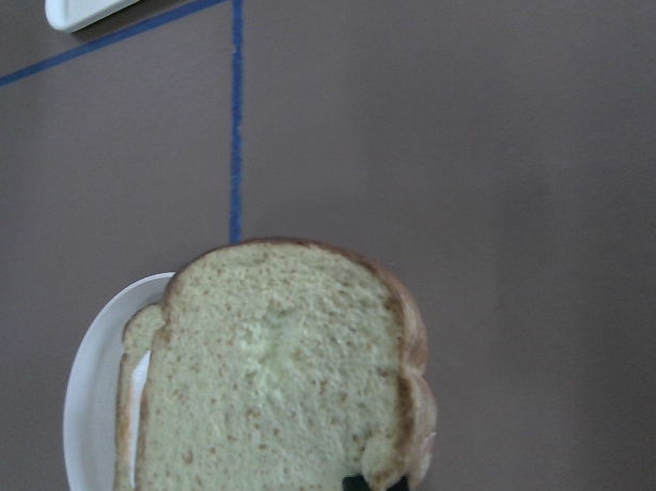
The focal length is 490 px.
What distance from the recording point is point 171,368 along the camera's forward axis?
16.4 cm

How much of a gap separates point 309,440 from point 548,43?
22.8cm

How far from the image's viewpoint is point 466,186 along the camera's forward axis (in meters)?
0.265

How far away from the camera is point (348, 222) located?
0.970ft

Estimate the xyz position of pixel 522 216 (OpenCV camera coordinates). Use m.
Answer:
(0.100, -0.015, 0.250)

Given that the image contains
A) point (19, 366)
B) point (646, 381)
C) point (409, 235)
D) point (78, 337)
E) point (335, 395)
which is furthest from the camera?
point (19, 366)

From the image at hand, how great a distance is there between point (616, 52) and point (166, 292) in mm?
236

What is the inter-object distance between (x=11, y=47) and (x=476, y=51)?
0.474 metres

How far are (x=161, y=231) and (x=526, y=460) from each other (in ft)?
0.923

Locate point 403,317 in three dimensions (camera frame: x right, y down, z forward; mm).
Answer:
(22, 22, 146)

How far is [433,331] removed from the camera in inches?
10.44

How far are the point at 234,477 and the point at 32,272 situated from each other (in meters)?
0.376

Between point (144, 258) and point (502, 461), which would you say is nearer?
point (502, 461)

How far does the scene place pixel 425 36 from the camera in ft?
0.935

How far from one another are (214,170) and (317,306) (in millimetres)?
223

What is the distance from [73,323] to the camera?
0.404 metres

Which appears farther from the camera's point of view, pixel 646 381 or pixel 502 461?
pixel 502 461

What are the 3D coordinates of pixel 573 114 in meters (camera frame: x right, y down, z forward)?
(0.123, -0.066, 0.243)

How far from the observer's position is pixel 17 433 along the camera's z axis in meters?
0.425

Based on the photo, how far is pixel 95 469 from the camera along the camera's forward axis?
1.144ft

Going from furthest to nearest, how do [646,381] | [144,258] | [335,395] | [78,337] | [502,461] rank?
[78,337] > [144,258] > [502,461] > [646,381] > [335,395]

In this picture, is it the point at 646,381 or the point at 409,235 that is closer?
the point at 646,381

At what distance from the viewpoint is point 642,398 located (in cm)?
21.7
